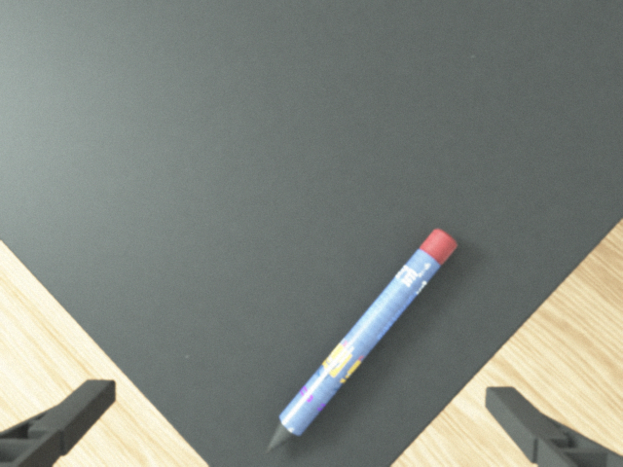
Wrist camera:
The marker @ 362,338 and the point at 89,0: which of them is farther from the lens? The point at 89,0
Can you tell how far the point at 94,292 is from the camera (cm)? 21.7 centimetres
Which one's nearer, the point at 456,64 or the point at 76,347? The point at 456,64
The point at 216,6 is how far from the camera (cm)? 22.7 centimetres
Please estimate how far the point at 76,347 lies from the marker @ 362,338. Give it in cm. 106.0 centimetres
